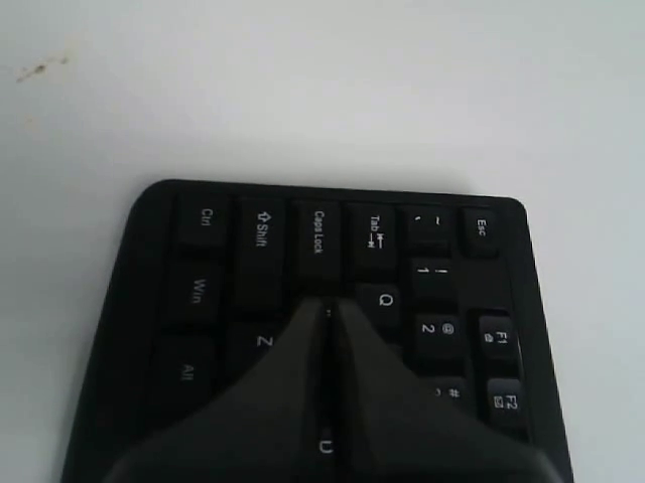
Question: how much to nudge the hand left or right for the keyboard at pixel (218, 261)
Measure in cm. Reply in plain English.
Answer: The lateral offset of the keyboard from the gripper fingertips is 3.5cm to the left.

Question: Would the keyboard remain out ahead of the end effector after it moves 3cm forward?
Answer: Yep

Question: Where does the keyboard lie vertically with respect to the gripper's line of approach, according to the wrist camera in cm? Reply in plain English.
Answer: In the gripper frame, the vertical correction needed to align with the keyboard is 0.5cm up.

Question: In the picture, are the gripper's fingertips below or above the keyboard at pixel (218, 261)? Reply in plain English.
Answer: In the picture, the gripper's fingertips are below the keyboard at pixel (218, 261).

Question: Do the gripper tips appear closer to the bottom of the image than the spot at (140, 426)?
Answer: Nope.

